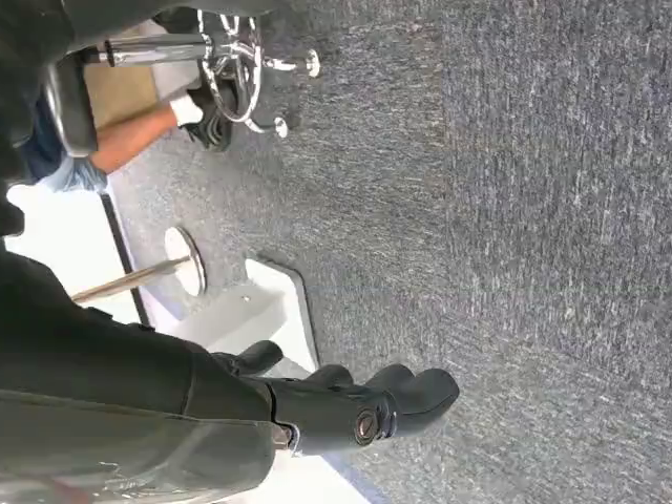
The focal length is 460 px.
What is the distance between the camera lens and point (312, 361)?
116.6cm

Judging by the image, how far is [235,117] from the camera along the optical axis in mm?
1026

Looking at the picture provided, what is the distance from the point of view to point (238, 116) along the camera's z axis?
1.024 meters

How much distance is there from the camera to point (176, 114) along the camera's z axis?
119.0 cm

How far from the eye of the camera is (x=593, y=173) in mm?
525

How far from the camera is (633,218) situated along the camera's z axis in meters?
0.511
